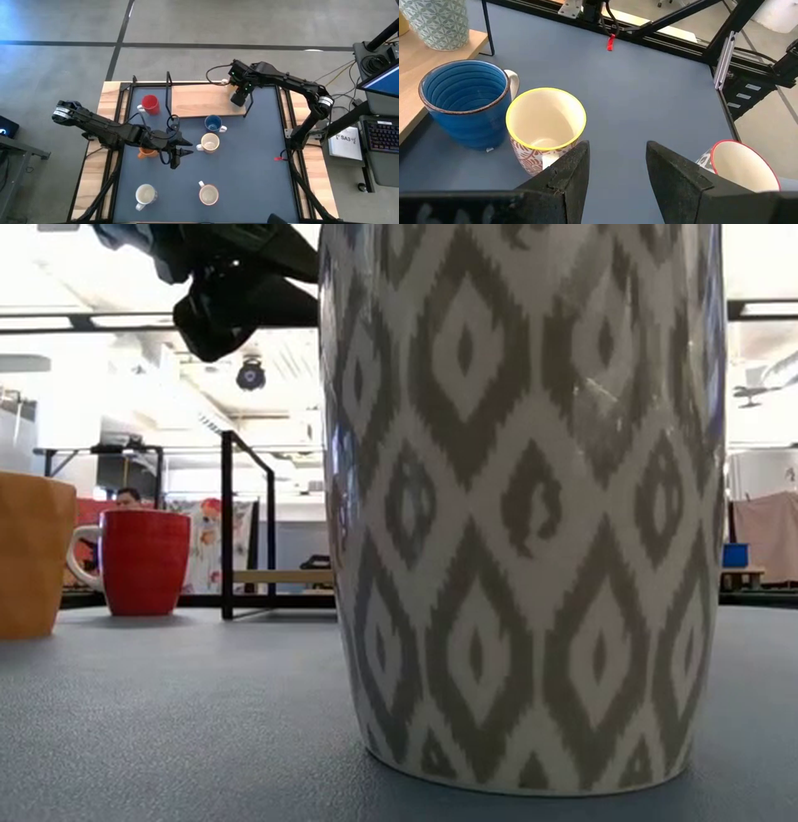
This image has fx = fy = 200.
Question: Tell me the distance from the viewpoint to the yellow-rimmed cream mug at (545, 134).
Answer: 11.2 inches

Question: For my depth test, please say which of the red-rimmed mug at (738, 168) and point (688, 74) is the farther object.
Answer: Point (688, 74)

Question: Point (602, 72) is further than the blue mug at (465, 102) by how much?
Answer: 7.3 inches

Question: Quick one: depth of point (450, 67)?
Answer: 9.2 inches

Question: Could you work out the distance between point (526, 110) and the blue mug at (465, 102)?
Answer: 3.9 inches

